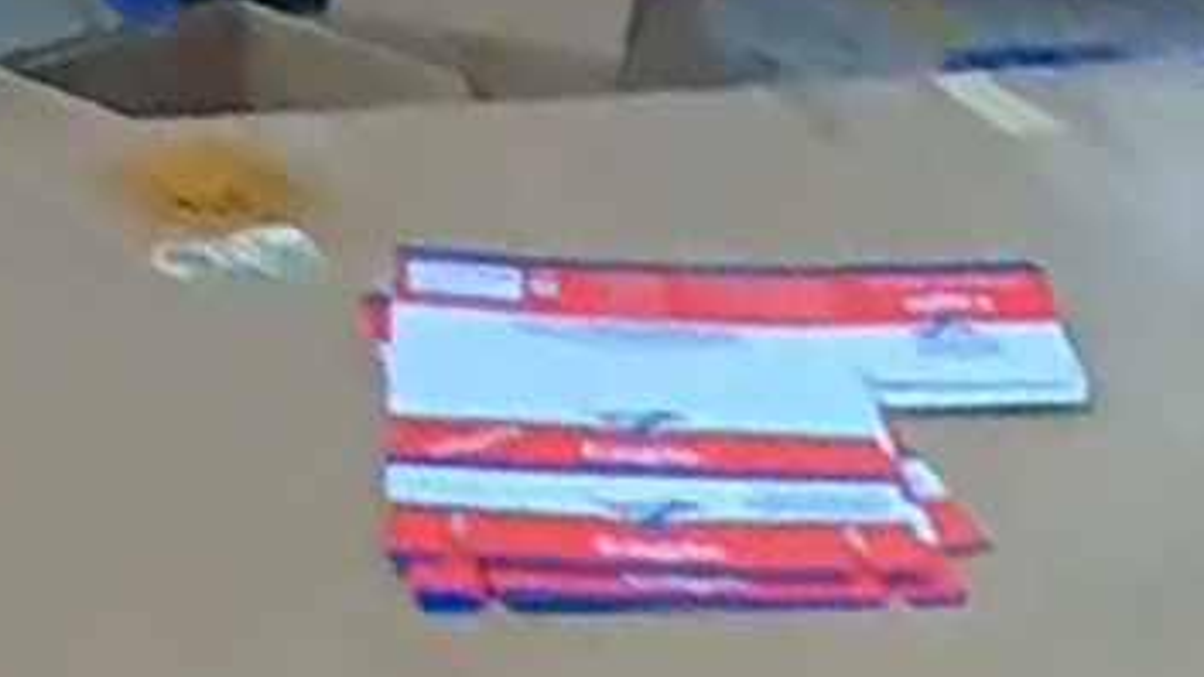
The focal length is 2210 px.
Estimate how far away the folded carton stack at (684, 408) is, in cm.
107.4
